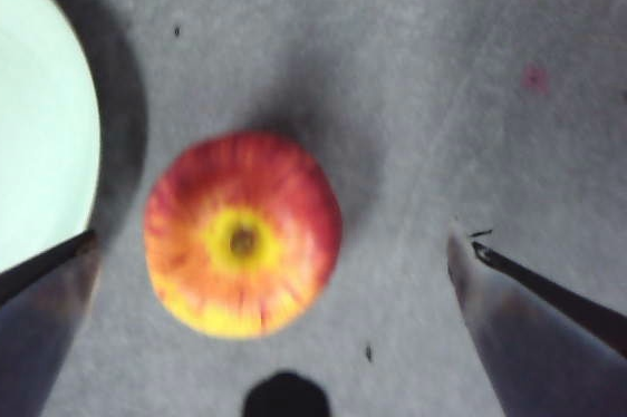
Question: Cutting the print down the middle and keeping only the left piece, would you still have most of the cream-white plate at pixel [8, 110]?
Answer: yes

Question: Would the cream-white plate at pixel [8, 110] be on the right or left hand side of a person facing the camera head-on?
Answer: right

